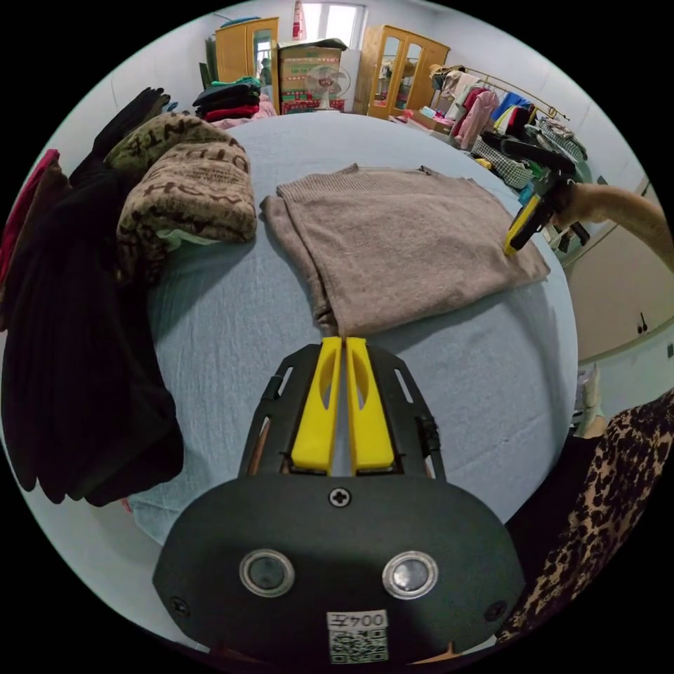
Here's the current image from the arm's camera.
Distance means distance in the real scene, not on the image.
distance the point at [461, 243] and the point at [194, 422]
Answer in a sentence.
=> The direct distance between the point at [461, 243] and the point at [194, 422] works out to 43.0 cm.
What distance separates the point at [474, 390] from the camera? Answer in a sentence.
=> The camera is separated from the point at [474, 390] by 20.8 cm.
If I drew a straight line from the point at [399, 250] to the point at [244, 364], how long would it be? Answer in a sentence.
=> Taking depth into account, the point at [399, 250] and the point at [244, 364] are 23.4 cm apart.
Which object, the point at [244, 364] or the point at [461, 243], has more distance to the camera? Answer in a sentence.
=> Between the point at [244, 364] and the point at [461, 243], the more distant from the lens is the point at [461, 243].
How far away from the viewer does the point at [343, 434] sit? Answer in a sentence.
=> In this image, the depth of the point at [343, 434] is roughly 18.0 cm.
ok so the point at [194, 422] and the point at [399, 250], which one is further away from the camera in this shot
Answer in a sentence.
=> Between the point at [194, 422] and the point at [399, 250], the greater distance from the camera belongs to the point at [399, 250].
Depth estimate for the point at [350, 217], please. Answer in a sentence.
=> From the lens, the point at [350, 217] is about 25.3 cm away.
